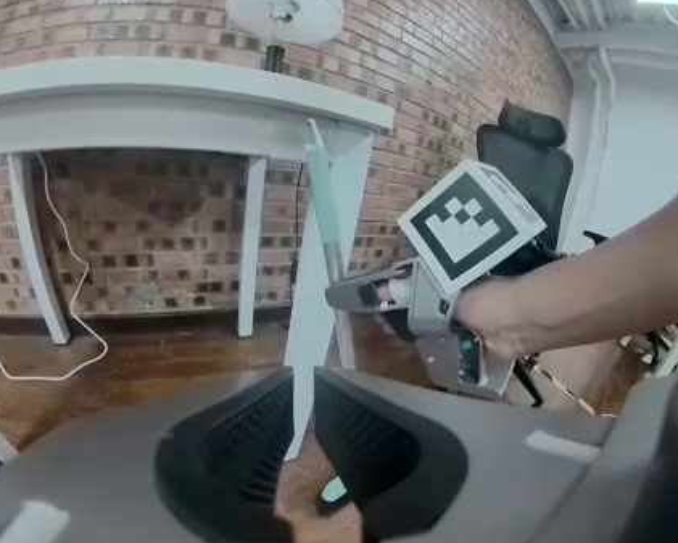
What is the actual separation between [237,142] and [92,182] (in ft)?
2.297

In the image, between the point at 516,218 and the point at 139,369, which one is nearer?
the point at 516,218

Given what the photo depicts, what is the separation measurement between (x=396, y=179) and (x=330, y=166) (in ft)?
2.902

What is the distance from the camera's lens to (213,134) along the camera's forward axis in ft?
0.608

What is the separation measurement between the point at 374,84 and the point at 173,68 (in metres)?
0.922

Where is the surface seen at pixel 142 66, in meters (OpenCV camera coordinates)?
(-0.143, -0.155, 0.107)

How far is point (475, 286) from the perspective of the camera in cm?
16.3

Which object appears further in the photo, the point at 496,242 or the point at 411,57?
the point at 411,57

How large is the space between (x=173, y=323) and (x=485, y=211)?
1.006 metres

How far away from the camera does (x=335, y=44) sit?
65.0 cm

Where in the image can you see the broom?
[319,216]

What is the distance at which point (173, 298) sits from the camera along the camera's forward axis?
766 mm

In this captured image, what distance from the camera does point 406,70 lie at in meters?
0.823

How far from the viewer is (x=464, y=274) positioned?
148 millimetres

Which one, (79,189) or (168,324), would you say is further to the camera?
(168,324)

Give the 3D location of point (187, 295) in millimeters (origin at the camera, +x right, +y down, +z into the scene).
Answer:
(-558, 100, 789)

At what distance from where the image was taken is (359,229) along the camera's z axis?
1.062 metres

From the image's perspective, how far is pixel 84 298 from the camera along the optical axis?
58.1cm
